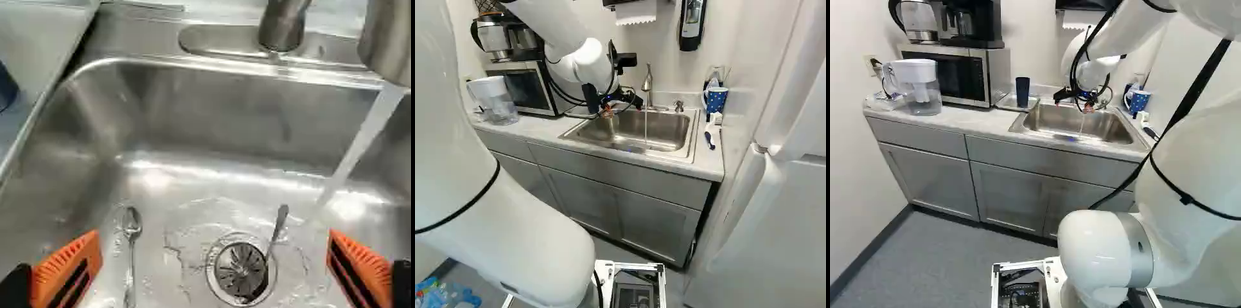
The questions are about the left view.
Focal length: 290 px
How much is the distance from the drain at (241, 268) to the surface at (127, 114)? approx. 302mm
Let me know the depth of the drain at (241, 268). approx. 450mm
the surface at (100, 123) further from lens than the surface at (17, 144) yes
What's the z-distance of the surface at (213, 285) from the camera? approx. 439mm
